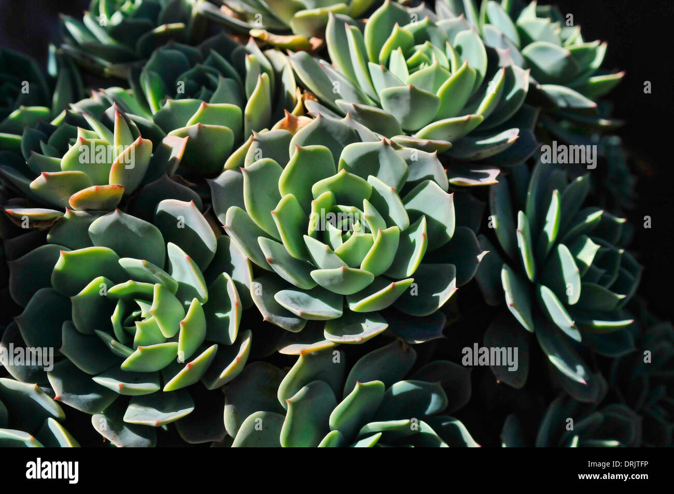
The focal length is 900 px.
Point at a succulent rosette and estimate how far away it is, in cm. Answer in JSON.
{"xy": [345, 233], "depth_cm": 35.2}
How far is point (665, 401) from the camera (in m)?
0.45
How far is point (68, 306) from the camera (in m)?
0.34
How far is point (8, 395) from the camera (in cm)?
33.8
